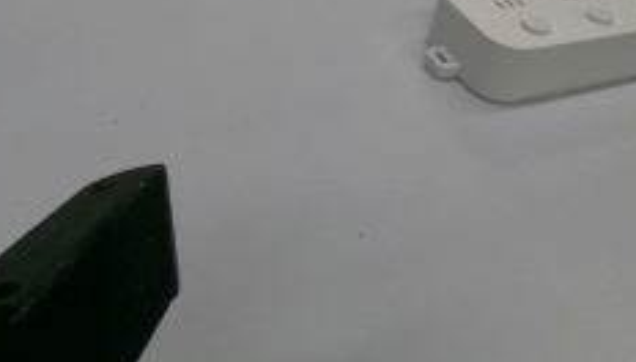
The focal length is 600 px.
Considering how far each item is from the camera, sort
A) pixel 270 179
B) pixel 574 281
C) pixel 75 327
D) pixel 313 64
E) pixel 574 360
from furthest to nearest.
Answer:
pixel 313 64
pixel 270 179
pixel 574 281
pixel 574 360
pixel 75 327

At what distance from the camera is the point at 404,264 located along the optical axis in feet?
0.686

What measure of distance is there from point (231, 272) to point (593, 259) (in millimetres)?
132

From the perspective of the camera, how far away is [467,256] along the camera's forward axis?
0.214m

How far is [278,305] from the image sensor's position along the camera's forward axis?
19.4cm

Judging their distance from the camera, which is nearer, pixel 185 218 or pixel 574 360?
pixel 574 360

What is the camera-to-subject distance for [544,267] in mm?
212

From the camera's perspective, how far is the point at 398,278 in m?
0.204

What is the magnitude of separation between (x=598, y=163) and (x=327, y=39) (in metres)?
0.146

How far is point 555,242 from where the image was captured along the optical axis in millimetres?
220

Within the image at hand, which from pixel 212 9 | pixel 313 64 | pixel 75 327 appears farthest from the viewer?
pixel 212 9

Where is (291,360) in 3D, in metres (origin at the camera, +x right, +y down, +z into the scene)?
(-0.007, 0.053, 0.181)

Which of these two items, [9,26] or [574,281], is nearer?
[574,281]

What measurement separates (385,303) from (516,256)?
0.055 m

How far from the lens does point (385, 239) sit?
0.216m

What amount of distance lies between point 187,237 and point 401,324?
79 mm

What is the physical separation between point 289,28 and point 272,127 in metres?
0.081

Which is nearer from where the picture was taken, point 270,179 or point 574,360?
point 574,360

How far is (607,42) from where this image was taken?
27.6 centimetres

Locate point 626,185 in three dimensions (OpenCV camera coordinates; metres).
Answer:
(0.133, 0.002, 0.246)

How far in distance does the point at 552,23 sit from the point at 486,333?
0.163 meters

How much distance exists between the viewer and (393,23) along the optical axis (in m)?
0.324

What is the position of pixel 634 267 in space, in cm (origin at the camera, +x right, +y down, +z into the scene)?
(11.9, 3.3, 21.4)
